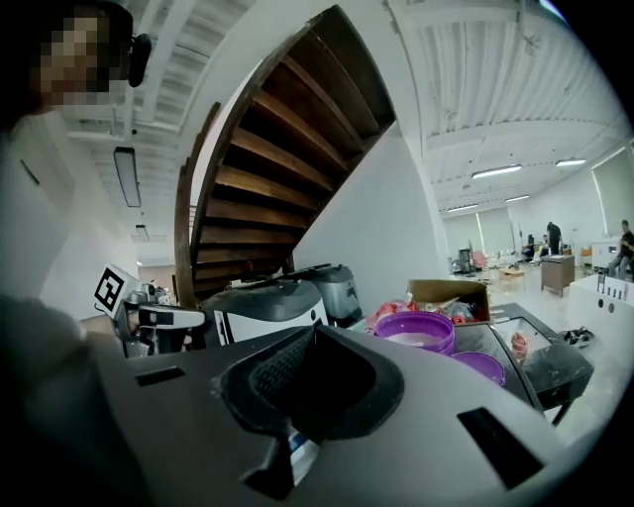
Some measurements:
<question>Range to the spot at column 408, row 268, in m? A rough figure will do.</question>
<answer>1.32</answer>
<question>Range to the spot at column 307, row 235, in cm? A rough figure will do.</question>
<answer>192</answer>
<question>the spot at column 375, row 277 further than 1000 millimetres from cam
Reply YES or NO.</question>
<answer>YES</answer>
